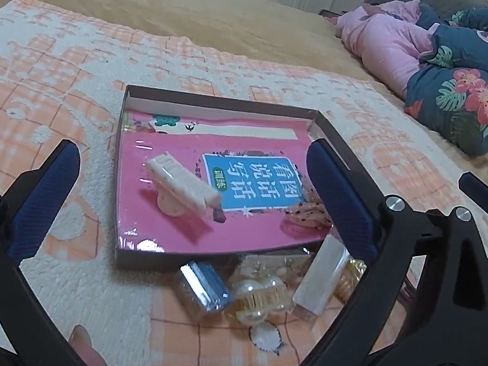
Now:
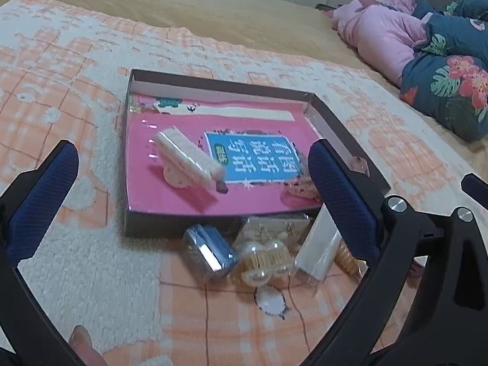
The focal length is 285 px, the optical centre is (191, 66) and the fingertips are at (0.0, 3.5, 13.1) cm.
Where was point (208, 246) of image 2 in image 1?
[202, 284]
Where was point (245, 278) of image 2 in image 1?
[240, 317]
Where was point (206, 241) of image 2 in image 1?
[200, 279]
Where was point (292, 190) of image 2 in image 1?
[293, 219]
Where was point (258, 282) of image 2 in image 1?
[254, 322]
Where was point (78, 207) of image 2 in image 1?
[66, 237]
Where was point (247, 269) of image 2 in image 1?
[242, 308]
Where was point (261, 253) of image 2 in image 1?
[258, 293]
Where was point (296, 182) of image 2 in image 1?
[297, 209]
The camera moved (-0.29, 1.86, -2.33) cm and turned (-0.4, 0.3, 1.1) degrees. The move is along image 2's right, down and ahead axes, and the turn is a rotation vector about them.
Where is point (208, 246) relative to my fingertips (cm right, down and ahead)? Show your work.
Match in image 1: (202, 284)
Lens distortion: too large to triangulate
Depth by eye: about 17.8 cm
Right of the camera: about 1.3 cm
Down from the camera: about 13.2 cm
From the fingertips = (right, down, depth) - fingertips = (1.3, 13.2, 17.8) - (0.0, 3.5, 13.1) = (1.3, 9.7, 4.7) cm
Between the fingers? no
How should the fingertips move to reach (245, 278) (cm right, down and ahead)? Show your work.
Match in image 1: (240, 317)
Lens distortion: too large to triangulate
Depth by eye: about 16.3 cm
Right of the camera: about 4.0 cm
Down from the camera: about 15.5 cm
From the fingertips = (right, down, depth) - fingertips = (4.0, 15.5, 16.3) - (0.0, 3.5, 13.1) = (4.0, 12.0, 3.2) cm
Between the fingers? no
